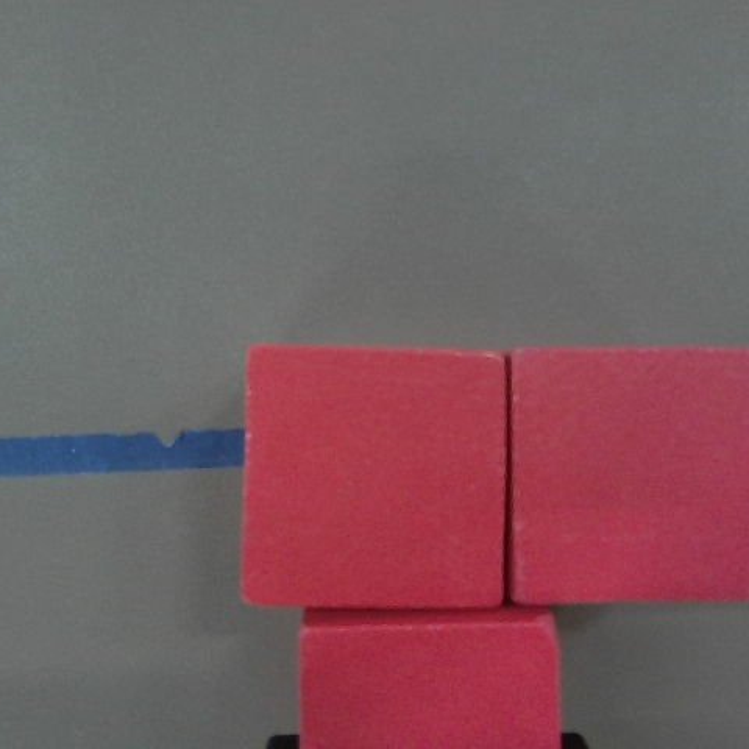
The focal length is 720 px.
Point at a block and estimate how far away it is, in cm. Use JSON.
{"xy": [640, 443], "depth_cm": 14.3}
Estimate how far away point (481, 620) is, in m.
0.14
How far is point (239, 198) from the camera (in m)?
0.19
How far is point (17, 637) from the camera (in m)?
0.18
